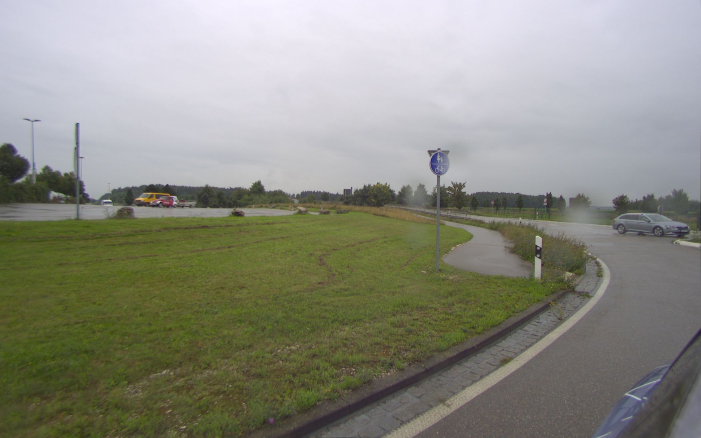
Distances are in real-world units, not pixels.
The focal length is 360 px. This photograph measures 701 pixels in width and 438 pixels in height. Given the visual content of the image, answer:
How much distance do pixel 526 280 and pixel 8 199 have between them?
48948 mm

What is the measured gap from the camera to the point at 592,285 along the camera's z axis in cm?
803

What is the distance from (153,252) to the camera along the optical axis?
26.8 feet

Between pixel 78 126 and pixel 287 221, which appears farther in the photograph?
pixel 287 221

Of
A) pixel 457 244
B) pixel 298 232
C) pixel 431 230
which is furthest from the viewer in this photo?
pixel 431 230

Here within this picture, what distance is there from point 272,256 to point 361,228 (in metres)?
10.2

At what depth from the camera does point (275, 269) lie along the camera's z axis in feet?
25.5

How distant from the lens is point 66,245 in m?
7.99

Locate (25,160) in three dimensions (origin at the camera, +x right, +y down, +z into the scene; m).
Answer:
(-35.73, -5.87, 40.37)

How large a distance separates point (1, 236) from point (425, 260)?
34.6ft

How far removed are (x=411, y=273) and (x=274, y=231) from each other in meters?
5.89

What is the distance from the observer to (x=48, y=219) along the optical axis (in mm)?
11117

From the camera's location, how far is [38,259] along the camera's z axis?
6.97m

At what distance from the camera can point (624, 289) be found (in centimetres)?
753

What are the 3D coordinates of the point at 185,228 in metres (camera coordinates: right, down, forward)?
(-4.90, 0.39, 11.09)

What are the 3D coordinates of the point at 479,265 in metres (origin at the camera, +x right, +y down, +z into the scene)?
(3.79, 1.37, 10.30)

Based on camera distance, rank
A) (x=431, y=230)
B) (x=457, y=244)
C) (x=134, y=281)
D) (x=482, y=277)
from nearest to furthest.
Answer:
1. (x=134, y=281)
2. (x=482, y=277)
3. (x=457, y=244)
4. (x=431, y=230)

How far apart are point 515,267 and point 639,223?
2181 cm

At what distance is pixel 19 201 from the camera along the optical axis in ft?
136

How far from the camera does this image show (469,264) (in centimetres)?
1043

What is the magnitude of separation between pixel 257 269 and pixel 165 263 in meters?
1.83

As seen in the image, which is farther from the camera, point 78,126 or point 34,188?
point 34,188

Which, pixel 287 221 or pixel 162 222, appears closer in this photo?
pixel 162 222
